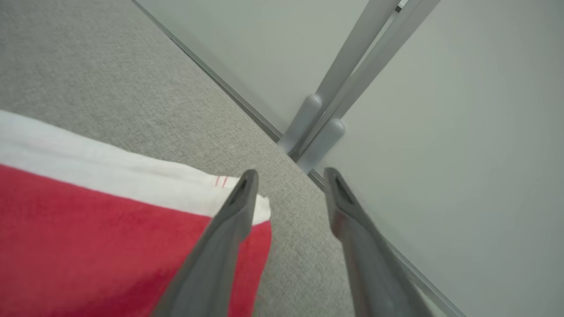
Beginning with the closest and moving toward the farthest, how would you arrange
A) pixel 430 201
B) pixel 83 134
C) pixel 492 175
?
pixel 83 134 → pixel 492 175 → pixel 430 201

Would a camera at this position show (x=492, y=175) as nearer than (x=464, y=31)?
No

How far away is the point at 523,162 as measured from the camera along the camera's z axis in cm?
27.4

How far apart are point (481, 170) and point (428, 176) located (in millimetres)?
69

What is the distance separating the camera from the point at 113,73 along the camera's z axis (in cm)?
17.2

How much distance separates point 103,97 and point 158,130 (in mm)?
45

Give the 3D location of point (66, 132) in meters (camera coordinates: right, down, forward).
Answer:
(-0.133, -0.015, 0.129)

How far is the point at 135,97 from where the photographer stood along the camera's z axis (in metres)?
0.169

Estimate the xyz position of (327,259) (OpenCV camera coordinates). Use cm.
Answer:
(3.4, 7.7, 16.2)

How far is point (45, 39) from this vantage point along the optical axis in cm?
15.8

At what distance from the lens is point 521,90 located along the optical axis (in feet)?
0.796

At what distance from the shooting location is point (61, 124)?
131mm

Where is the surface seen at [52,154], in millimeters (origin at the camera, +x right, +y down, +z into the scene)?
(-132, -2, 119)

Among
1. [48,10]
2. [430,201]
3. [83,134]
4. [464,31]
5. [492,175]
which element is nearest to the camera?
[83,134]

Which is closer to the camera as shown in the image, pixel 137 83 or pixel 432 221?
pixel 137 83

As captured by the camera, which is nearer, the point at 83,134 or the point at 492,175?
the point at 83,134

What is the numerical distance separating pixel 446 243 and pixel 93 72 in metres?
0.533

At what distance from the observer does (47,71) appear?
0.144m

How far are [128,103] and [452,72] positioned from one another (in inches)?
14.27

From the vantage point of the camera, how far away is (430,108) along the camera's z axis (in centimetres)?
30.8

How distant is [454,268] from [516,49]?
1.189 feet

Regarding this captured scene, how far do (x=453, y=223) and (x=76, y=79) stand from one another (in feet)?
1.686

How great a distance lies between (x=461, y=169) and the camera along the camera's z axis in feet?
1.066
